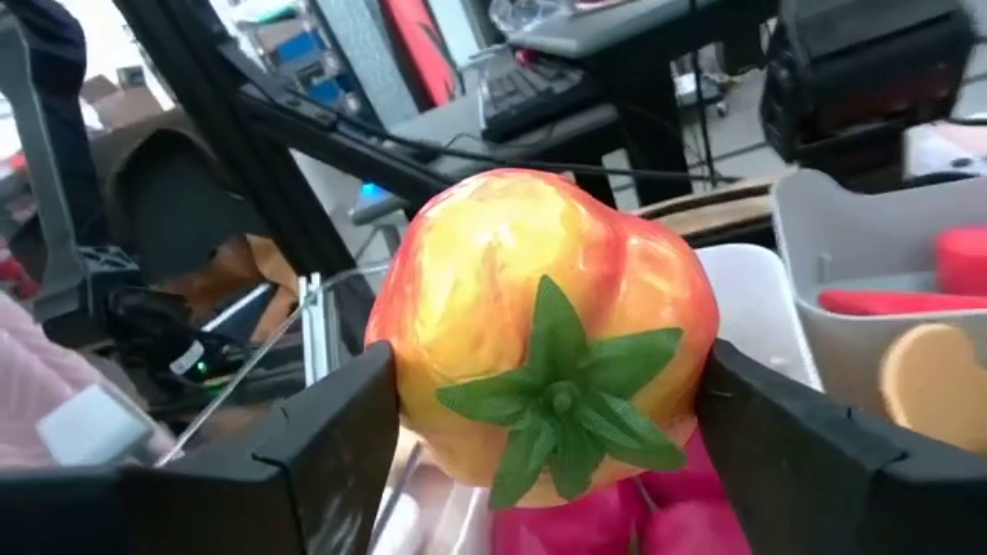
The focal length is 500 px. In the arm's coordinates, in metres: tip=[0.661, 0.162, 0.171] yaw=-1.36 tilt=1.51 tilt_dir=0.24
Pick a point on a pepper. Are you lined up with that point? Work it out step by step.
Pepper: at (549, 333)
Spot straight below the gripper: (551, 365)
Error right in the picture ≈ 0.004 m
Error up in the picture ≈ -0.017 m (measured in the arm's xy plane; from this camera angle, the point appears above the landing spot)
Picture right, in the arm's axes = (cos(yaw), sin(yaw)) = (cos(-1.36), sin(-1.36)) = (0.209, -0.978)
Picture up, in the arm's axes = (-sin(yaw), cos(yaw)) = (0.978, 0.209)
Move = error right * picture right + error up * picture up = 0.004 * (0.209, -0.978) + (-0.017) * (0.978, 0.209) = (-0.016, -0.007) m
Target = tip + move = (0.661, 0.162) + (-0.016, -0.007) = (0.645, 0.155) m
Distance to move = sqrt((-0.016)^2 + (-0.007)^2) = 0.017 m
Lined up (within 0.02 m)? 0.017 < 0.02, so yes
